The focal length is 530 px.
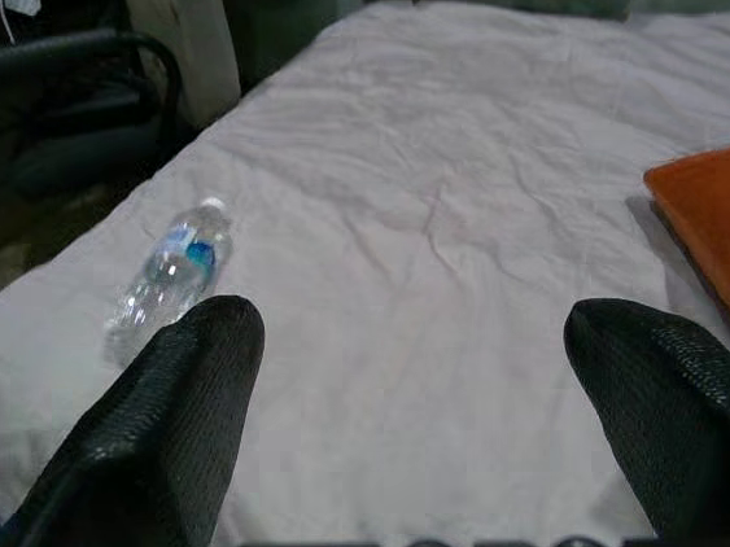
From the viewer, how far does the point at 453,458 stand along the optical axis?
1.117 ft

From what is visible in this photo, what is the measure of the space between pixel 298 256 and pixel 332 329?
0.345 feet

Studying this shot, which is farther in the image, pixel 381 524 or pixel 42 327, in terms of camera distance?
pixel 42 327

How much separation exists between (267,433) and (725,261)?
0.348 metres

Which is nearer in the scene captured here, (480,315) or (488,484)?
(488,484)

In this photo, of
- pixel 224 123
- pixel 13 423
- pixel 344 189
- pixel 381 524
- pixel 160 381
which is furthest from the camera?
pixel 224 123

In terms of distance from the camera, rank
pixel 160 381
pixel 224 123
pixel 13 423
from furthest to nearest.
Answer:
1. pixel 224 123
2. pixel 13 423
3. pixel 160 381

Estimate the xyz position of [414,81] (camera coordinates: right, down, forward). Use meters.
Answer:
(0.075, -0.292, 0.798)

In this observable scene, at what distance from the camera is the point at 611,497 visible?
307mm

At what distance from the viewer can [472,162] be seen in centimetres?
60.8

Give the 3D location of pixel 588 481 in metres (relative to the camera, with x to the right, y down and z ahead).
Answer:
(0.137, 0.128, 0.316)

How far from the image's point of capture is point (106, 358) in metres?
0.442

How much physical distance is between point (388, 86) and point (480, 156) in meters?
0.250

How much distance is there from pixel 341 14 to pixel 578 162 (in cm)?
72.2

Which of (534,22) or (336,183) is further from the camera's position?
(534,22)

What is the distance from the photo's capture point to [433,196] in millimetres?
564

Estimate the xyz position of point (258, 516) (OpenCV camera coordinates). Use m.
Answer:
(-0.067, 0.154, 0.334)

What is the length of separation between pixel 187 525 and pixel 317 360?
0.348 metres

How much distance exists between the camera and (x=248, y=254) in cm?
52.1

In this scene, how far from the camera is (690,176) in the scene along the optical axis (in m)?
0.451

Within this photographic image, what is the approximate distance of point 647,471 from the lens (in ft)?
0.246

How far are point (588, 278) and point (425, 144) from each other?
0.287 m

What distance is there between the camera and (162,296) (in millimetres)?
452
